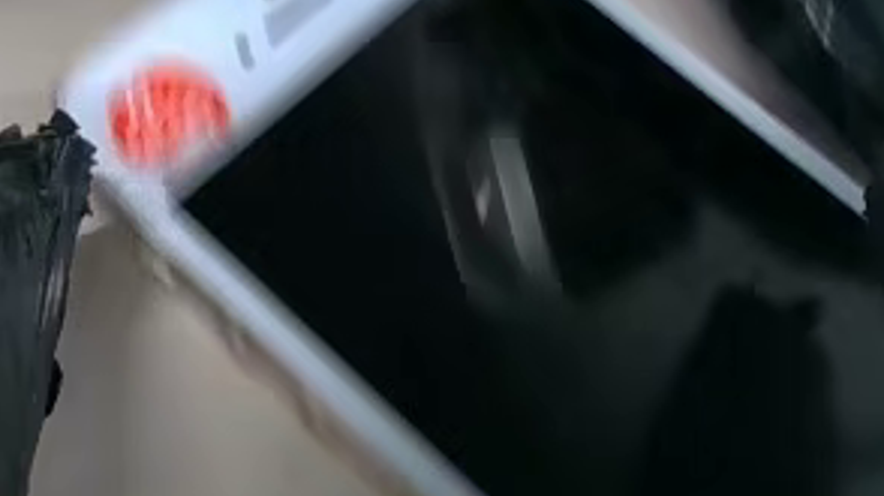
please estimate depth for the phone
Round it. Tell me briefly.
The depth of the phone is 5 inches.

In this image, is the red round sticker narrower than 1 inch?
Yep

